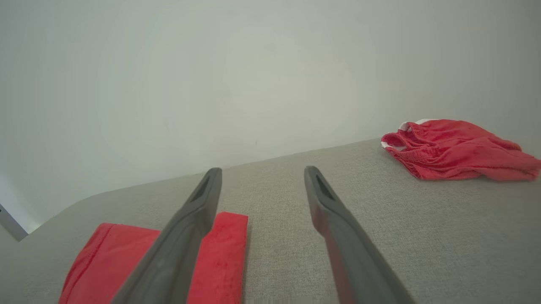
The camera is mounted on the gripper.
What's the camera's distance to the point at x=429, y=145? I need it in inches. About 11.7 inches.
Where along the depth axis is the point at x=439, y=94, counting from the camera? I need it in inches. About 22.0 inches.
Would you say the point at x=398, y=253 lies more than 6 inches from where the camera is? Yes.
